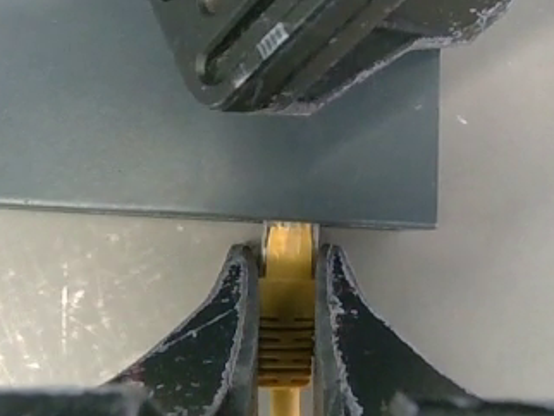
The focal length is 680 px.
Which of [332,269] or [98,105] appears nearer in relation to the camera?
[332,269]

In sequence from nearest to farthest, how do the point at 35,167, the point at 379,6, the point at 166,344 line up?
the point at 379,6
the point at 166,344
the point at 35,167

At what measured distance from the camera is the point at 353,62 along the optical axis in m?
0.099

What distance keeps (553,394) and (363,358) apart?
95mm

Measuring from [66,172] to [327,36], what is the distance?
10.0 cm

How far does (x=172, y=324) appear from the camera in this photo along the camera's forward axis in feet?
0.507

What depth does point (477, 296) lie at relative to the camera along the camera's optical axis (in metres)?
0.158

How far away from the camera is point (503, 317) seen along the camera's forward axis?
15.8 centimetres

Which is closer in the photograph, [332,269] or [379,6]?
[379,6]

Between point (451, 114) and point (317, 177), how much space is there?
37 mm

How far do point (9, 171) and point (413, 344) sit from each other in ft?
0.327

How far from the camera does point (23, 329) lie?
6.01 inches

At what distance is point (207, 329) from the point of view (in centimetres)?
9.5

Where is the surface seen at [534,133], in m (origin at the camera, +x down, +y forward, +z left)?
(-0.018, 0.162, -0.063)

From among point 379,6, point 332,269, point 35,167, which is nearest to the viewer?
point 379,6

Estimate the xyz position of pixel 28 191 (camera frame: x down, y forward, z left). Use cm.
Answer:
(-0.4, 15.3, 5.5)

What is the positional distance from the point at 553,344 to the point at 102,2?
13.3 cm

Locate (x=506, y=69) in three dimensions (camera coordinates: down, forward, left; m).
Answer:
(-0.034, 0.163, -0.057)

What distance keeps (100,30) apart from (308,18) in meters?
0.104

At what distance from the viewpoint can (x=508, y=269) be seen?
15.9cm

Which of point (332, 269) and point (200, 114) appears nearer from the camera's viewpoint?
point (332, 269)

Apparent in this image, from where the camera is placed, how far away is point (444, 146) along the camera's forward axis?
0.526ft

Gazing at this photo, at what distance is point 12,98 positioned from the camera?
0.505ft
